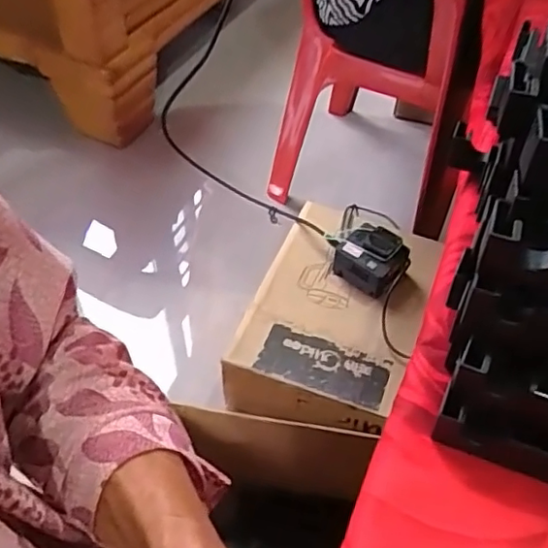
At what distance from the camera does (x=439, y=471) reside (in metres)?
0.318

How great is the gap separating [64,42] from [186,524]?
44.39 inches

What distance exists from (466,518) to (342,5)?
2.945 feet

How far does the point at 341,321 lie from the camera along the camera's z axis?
79.7cm

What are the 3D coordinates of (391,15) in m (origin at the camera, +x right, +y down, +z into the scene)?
(0.197, -0.428, 1.026)

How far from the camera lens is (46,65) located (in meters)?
1.226

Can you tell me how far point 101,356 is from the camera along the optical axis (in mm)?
314

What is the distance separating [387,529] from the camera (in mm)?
298

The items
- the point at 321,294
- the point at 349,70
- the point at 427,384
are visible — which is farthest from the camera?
the point at 349,70

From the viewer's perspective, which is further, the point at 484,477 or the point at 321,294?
the point at 321,294

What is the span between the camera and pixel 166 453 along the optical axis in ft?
0.899

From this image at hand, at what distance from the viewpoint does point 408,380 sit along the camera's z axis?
366 mm

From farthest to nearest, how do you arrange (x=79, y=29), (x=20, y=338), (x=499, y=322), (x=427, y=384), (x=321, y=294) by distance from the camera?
1. (x=79, y=29)
2. (x=321, y=294)
3. (x=427, y=384)
4. (x=499, y=322)
5. (x=20, y=338)

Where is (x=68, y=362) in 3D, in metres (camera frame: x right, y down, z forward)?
(-0.102, 0.045, 0.309)

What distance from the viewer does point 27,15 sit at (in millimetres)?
1216

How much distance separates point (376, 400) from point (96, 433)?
0.482 meters

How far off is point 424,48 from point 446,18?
0.286 ft

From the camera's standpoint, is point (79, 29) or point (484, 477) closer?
point (484, 477)

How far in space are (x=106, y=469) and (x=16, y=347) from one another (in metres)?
0.065

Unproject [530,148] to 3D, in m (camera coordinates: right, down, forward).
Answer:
(0.122, -0.060, 0.285)

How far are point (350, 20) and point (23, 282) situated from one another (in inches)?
35.02

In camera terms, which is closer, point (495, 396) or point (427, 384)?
point (495, 396)

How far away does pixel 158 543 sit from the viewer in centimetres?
22.5
